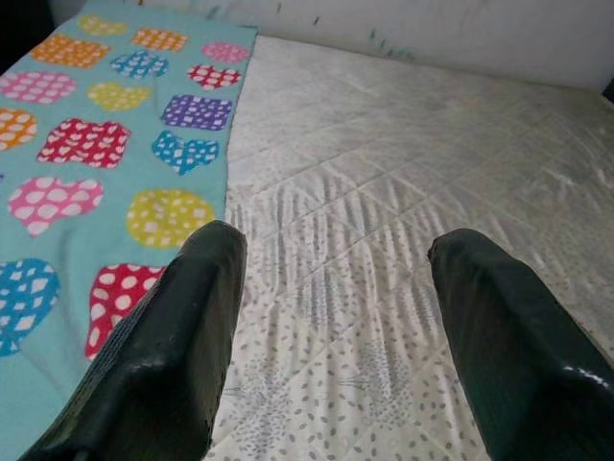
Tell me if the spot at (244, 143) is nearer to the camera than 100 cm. yes
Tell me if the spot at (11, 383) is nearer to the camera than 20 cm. no
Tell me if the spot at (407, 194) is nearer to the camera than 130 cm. yes
